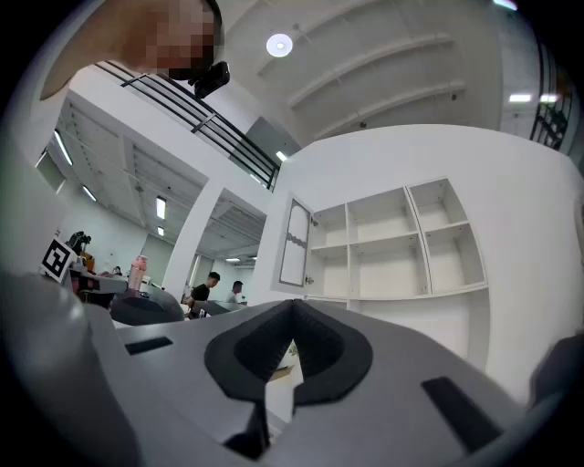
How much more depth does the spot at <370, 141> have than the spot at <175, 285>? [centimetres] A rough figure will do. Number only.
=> 33
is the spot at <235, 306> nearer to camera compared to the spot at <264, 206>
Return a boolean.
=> True
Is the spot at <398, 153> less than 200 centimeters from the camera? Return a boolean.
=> True
